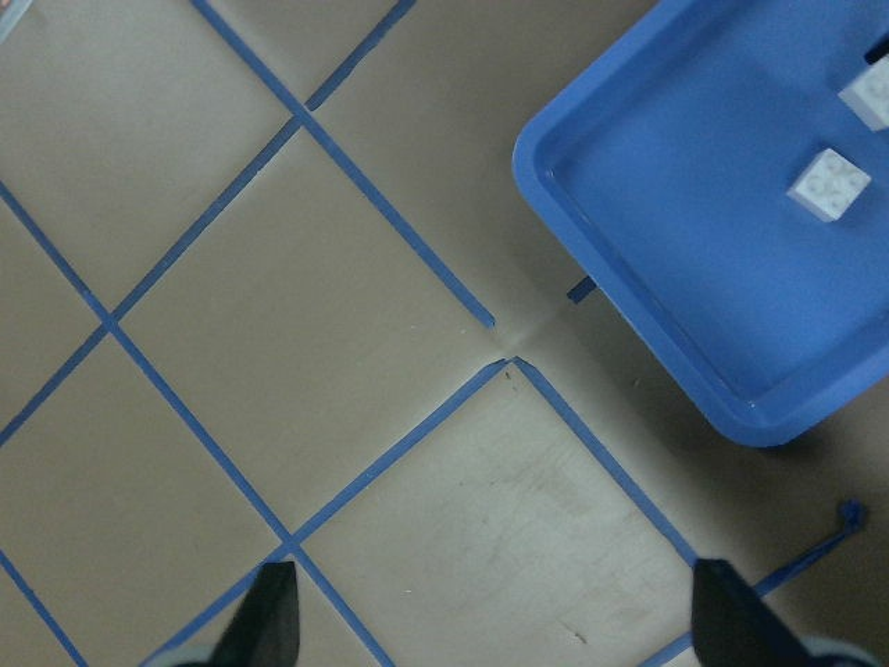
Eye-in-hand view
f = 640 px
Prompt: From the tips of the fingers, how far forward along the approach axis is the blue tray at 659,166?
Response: 30.6 centimeters more.

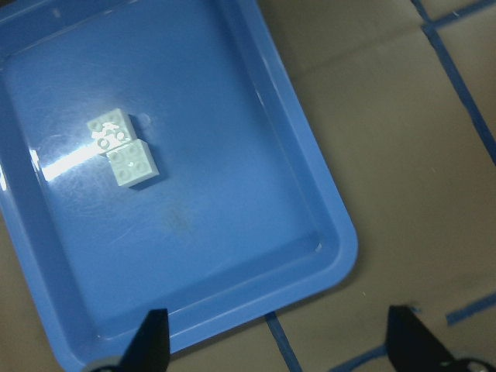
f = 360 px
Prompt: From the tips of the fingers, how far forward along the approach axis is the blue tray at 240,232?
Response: 16.0 centimeters more.

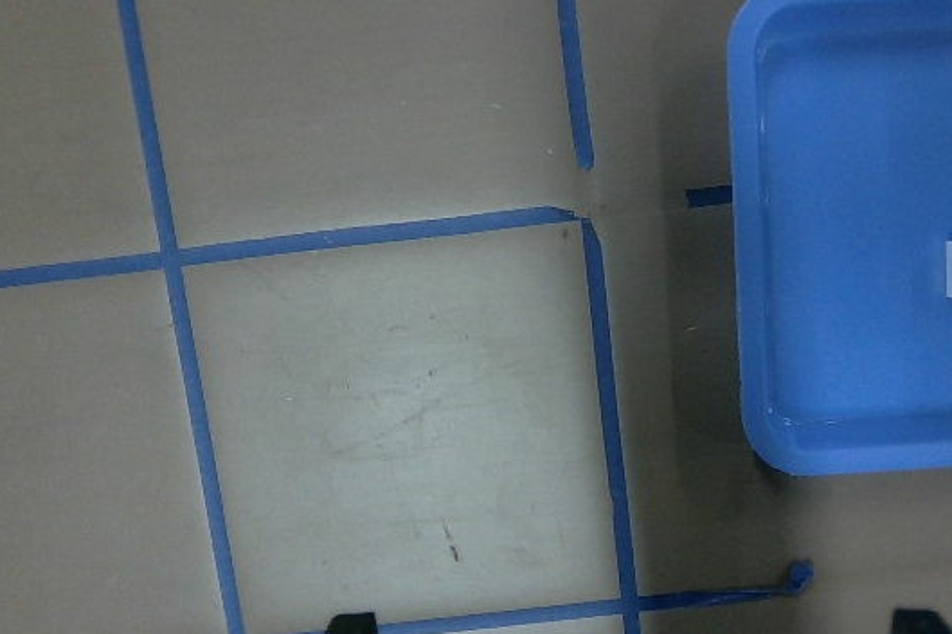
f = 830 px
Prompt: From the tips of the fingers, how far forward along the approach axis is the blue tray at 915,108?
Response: 32.3 centimeters more.

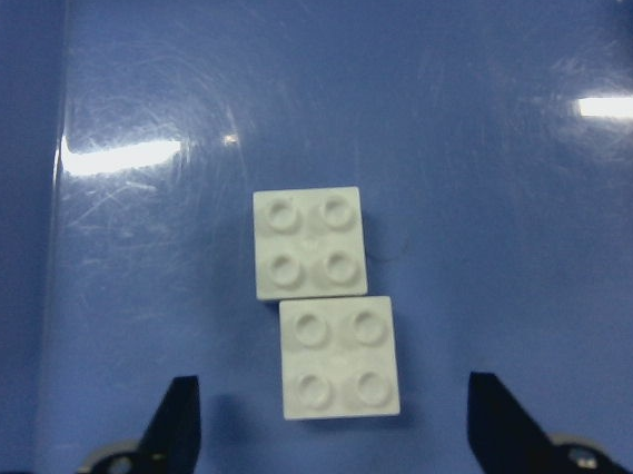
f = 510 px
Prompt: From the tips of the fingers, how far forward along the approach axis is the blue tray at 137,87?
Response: 3.0 centimeters more.

